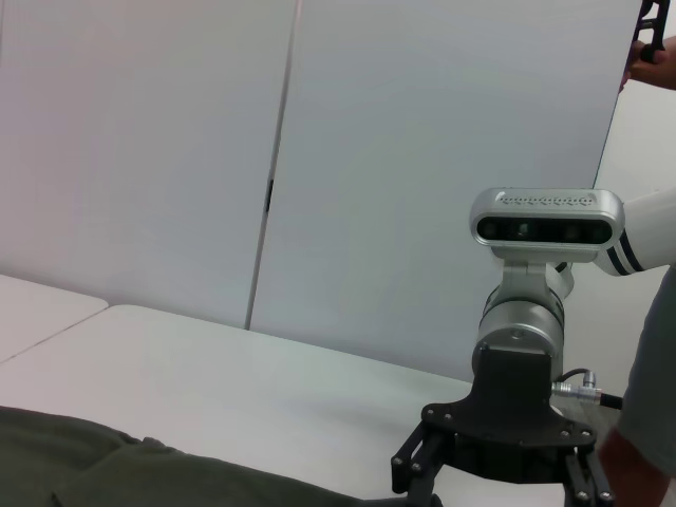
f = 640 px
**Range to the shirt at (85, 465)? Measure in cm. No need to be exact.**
~48 cm

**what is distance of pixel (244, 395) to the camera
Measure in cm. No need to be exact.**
~66 cm

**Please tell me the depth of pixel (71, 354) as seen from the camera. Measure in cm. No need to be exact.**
~68 cm

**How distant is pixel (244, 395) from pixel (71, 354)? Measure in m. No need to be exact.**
~0.19 m

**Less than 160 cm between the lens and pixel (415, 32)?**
yep

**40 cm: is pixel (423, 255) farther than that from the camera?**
yep

